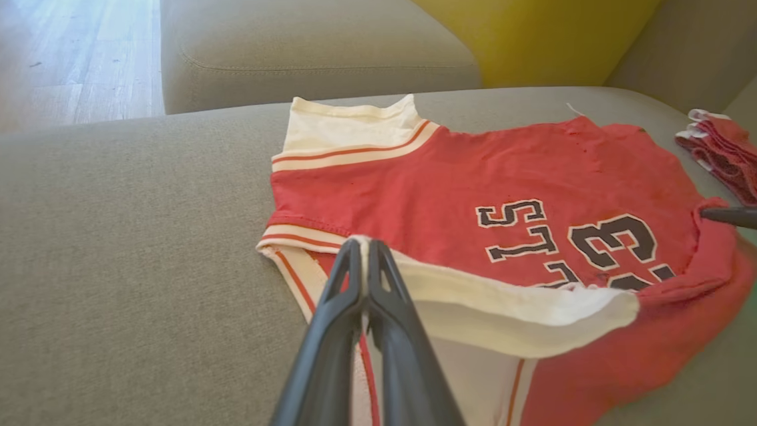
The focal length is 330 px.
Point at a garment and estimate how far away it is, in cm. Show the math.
Location: (536, 218)
Opposite edges: (320, 104), (673, 374)
Size in pixels = √((673 − 320)² + (374 − 104)²) = 444 px
Actual size ≈ 35.7 cm
Distance from the camera = focal length × actual size ÷ size in pixels = 330 × 35.7 ÷ 444 = 26.5 cm
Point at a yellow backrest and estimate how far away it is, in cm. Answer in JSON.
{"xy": [547, 21], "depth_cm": 58.6}
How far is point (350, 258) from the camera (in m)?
0.094
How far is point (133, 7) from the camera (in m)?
1.340
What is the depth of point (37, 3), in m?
1.247
